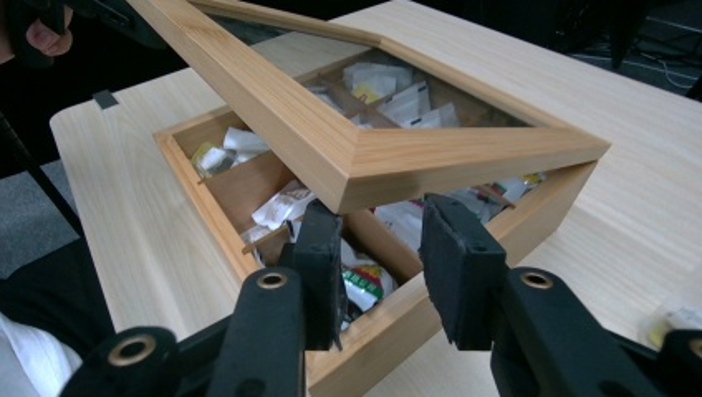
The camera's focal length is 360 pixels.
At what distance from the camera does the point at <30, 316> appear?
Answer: Close to 11.7 in.
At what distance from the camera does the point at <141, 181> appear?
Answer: Close to 13.8 in.
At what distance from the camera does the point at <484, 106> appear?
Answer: Close to 11.2 in.
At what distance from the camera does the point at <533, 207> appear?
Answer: Close to 8.3 in.
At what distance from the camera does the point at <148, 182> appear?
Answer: Close to 13.7 in.
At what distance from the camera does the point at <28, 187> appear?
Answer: Close to 49.8 in.
